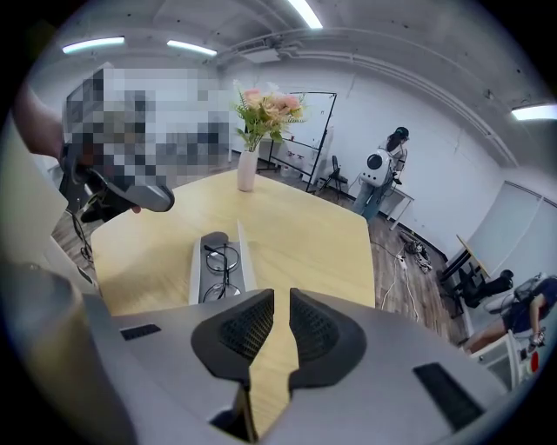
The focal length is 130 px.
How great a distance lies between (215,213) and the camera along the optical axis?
0.309 m

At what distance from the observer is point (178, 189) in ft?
1.196

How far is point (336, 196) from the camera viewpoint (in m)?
2.843

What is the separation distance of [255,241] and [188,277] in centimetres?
14.0

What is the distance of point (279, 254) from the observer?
25.2 centimetres

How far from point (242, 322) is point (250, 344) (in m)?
0.026

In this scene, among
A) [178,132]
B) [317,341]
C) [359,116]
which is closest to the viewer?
[317,341]

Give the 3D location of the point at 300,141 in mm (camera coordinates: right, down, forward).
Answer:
(327, -1475, 2100)

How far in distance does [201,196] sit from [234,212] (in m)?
0.133

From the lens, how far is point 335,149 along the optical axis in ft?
8.661

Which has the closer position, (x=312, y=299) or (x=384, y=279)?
(x=312, y=299)

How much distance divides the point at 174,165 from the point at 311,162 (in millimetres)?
3115

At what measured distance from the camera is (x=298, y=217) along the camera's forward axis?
368 millimetres

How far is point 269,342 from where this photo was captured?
0.439ft

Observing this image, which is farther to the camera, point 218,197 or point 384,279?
point 384,279

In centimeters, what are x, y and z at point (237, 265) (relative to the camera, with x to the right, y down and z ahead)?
(-7.6, 7.0, 21.2)

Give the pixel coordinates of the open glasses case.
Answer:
[195,272]

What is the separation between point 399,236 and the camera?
6.976ft
